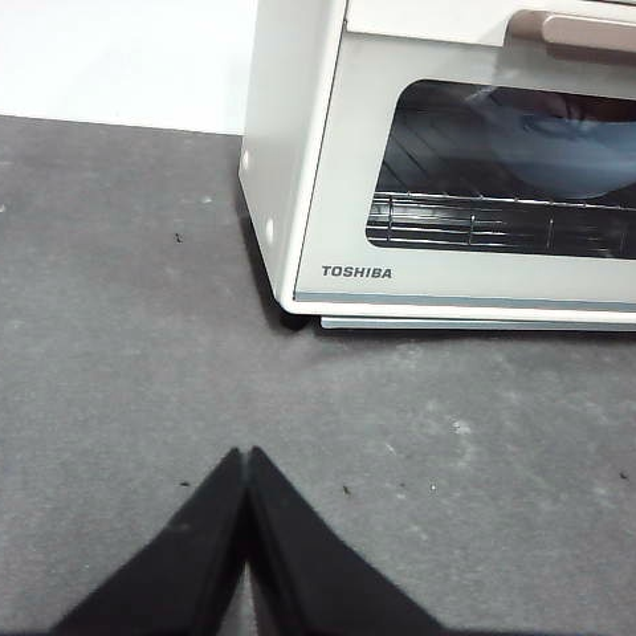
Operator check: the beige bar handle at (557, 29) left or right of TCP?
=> right
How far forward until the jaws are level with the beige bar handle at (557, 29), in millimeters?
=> 172mm
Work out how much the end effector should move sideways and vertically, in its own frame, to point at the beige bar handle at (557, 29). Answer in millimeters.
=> 128mm to the right, 96mm up
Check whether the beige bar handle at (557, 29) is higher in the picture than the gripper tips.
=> yes
